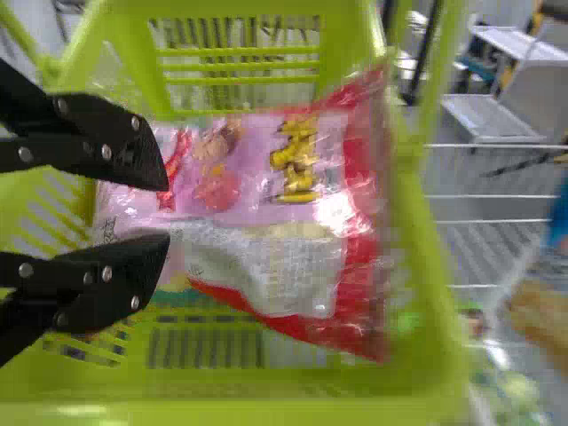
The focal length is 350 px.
How far is pixel <131, 38> from where the picture was taken?
0.342 metres

Depth reading at pixel <418, 222>?
0.178 metres

In this image, is pixel <98, 264> over 0.3 metres away from the camera?
Nope

Judging from the image, how far is pixel <98, 264> from pixel <87, 312>?
0.017 metres

Estimate how far from the lens pixel <369, 309> is.
0.195 metres

What is the depth value of pixel <99, 169>?
0.135 metres

How far back from the lens is pixel <71, 261>?
0.116 metres

depth of pixel <87, 312>
0.120 metres

